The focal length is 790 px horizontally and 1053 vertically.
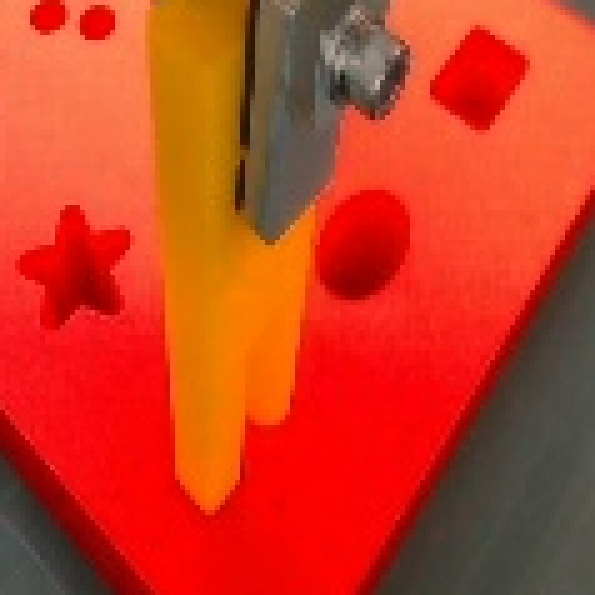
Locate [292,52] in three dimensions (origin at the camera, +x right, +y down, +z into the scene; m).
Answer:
(-0.001, -0.025, 0.109)

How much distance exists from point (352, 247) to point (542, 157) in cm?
6.9

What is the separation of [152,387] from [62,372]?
0.03m

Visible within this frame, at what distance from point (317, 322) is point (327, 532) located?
52 millimetres

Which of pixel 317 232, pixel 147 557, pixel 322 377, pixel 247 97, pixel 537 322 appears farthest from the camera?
pixel 537 322

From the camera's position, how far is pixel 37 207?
0.26m

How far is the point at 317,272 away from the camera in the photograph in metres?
0.28

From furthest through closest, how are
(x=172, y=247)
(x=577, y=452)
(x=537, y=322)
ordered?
1. (x=537, y=322)
2. (x=577, y=452)
3. (x=172, y=247)

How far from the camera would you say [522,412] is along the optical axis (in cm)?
30.0

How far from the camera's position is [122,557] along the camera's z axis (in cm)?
21.8

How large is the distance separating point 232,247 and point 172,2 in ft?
0.13

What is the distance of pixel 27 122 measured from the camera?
0.911ft

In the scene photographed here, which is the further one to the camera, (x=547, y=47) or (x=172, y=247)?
(x=547, y=47)

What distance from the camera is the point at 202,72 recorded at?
114 millimetres

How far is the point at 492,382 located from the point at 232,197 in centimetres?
17.1

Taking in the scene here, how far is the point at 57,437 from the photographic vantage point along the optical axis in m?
0.23

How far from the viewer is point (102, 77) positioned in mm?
289

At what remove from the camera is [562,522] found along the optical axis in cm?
28.4

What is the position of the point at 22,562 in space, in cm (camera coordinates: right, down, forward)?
(-9.5, 6.9, 26.0)

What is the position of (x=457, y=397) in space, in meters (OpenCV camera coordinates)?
(0.047, 0.023, 0.245)

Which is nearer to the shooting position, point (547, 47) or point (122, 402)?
point (122, 402)

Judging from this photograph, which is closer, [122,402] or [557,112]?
[122,402]

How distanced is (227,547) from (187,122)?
122mm
